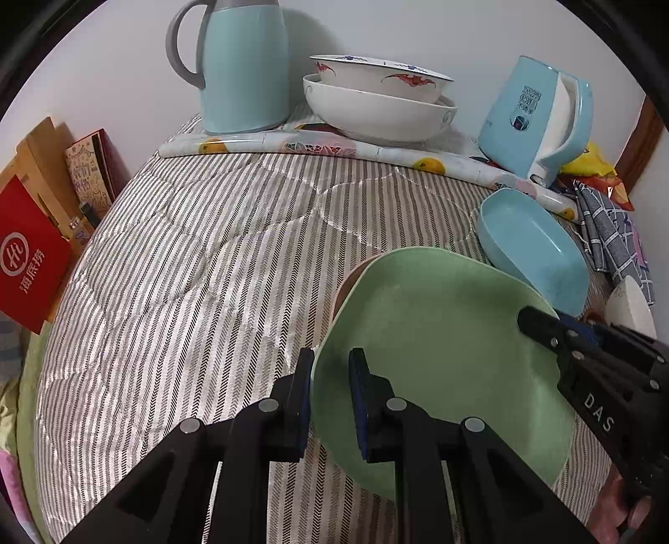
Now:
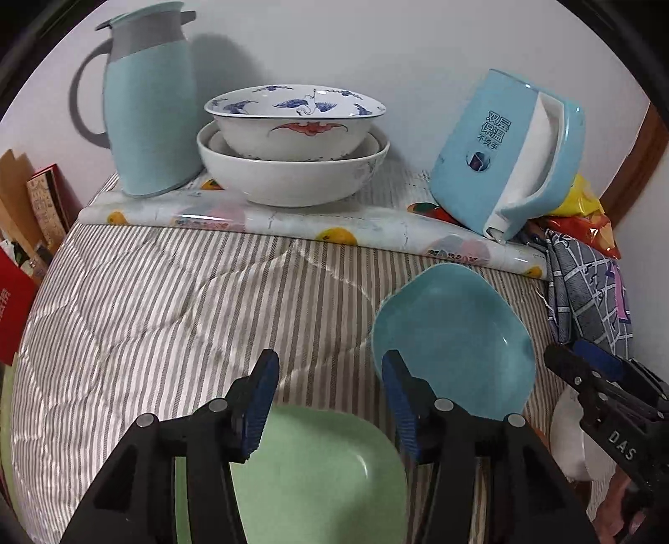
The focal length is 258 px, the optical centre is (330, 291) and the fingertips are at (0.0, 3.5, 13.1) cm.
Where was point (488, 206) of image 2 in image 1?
[529, 157]
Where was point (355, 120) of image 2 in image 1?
[441, 80]
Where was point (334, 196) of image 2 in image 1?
[426, 134]
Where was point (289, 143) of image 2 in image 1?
[398, 90]
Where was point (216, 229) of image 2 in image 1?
[325, 154]
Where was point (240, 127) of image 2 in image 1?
[355, 72]
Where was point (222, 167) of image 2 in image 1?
[343, 99]
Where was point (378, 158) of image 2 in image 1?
[455, 111]
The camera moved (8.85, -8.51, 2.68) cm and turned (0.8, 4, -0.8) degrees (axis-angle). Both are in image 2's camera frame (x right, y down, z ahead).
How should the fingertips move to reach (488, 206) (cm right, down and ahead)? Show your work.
Match in image 1: (529, 157)
Lens distortion: too large to triangulate
Depth ≈ 23.6 cm
Right of the camera ≈ 17.5 cm
Down from the camera ≈ -9.5 cm
From the fingertips = (right, down, depth) - fingertips = (17.5, -9.5, 23.6) - (0.0, 3.5, 13.1) = (17.5, -13.0, 10.5) cm
Is that point where the fingertips would close? no
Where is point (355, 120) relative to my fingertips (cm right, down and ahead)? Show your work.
Match in image 1: (441, 80)
Lens distortion: too large to triangulate
Depth ≈ 17.0 cm
Right of the camera ≈ 1.9 cm
Down from the camera ≈ -13.4 cm
From the fingertips = (right, down, depth) - fingertips = (1.9, -13.4, 17.0) - (0.0, 3.5, 13.1) = (1.9, -16.9, 3.9) cm
Is that point where the fingertips would close? no
